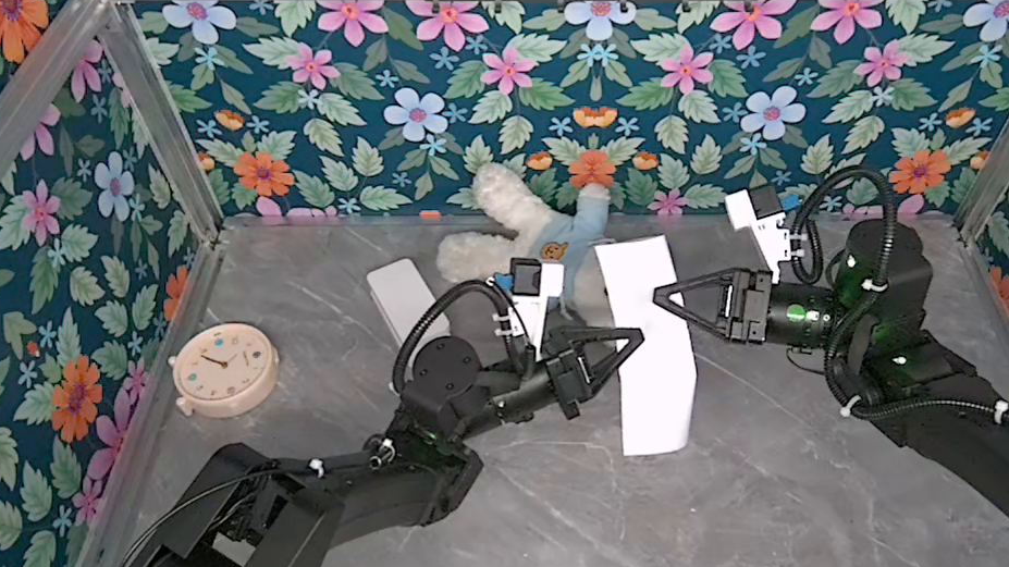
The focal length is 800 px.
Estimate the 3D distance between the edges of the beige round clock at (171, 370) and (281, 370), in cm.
14.3
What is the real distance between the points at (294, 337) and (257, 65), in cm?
36.4
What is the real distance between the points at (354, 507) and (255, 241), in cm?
77.0
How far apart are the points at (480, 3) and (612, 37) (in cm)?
17.3
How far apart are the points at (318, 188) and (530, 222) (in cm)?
34.9
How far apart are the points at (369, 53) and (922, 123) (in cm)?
77.2
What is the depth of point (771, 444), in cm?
99.0
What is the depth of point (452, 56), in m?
1.044
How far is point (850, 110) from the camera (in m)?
1.120
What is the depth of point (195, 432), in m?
1.000
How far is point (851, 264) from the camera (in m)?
0.627
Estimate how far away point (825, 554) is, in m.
0.902
